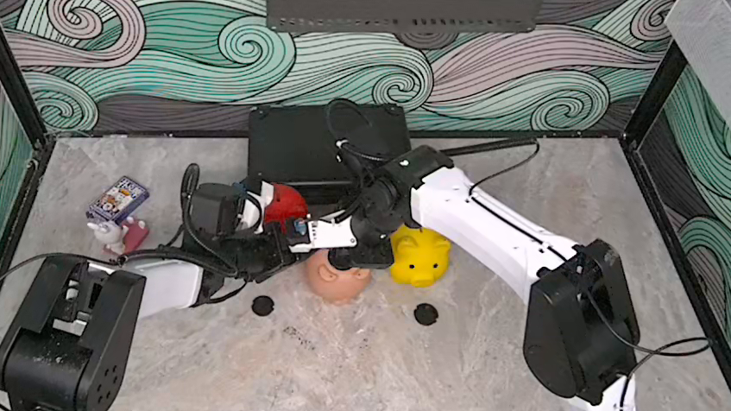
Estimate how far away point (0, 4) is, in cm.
106.0
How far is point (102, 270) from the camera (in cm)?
57.9
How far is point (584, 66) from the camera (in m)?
1.170
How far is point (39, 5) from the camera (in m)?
1.063
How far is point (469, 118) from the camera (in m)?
1.259
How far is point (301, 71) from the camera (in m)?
1.166
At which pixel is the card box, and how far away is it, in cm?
(117, 203), 110.5 cm
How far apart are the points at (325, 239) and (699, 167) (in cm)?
71.0
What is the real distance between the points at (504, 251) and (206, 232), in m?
0.374
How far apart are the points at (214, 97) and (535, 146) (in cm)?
72.0
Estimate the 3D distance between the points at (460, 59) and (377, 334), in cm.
53.0
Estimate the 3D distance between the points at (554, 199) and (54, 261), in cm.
89.0
